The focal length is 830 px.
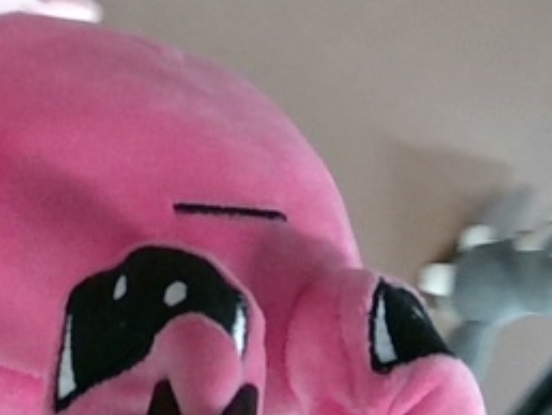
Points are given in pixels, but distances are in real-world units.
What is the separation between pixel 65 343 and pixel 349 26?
2.127 feet

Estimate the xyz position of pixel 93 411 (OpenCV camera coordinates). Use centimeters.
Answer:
(-3.4, 3.8, 15.8)

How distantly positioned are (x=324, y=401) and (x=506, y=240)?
82.8 centimetres

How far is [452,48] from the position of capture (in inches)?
33.88

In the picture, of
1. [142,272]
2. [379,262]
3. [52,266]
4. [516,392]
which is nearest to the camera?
[142,272]

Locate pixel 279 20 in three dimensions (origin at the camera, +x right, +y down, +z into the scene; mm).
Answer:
(3, -167, 727)

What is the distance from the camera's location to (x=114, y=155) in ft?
0.683

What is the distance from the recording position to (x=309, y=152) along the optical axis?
0.234 m

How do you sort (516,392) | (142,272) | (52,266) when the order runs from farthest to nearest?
(516,392) → (52,266) → (142,272)

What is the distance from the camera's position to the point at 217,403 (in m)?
0.151

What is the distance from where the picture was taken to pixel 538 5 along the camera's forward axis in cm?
90.0

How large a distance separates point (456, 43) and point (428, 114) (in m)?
0.080

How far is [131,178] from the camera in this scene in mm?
207

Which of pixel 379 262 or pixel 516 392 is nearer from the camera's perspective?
pixel 379 262

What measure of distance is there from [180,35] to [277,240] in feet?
1.651

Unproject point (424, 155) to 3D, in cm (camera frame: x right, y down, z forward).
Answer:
(16.4, -5.9, 92.0)

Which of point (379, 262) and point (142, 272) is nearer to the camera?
point (142, 272)

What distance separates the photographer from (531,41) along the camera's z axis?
0.924 m

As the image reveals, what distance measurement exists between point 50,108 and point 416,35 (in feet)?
2.167

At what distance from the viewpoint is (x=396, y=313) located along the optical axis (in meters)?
0.199

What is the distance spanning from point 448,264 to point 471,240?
43 mm

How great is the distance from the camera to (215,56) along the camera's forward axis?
71.0 cm
